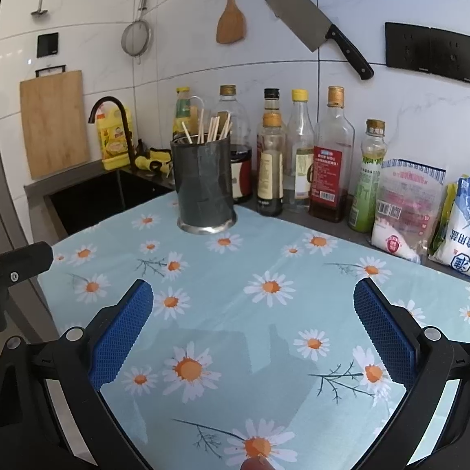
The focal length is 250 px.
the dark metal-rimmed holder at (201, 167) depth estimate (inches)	16
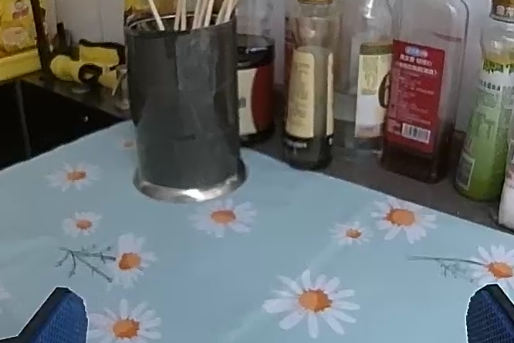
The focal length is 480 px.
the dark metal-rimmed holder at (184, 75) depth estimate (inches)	16
